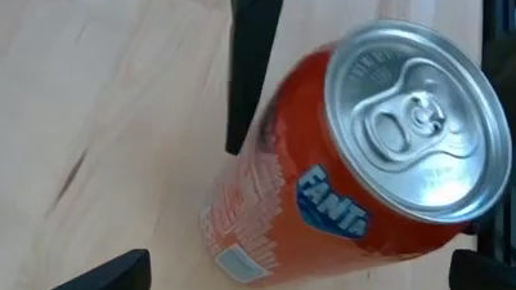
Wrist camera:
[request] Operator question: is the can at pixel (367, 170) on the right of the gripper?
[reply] Yep
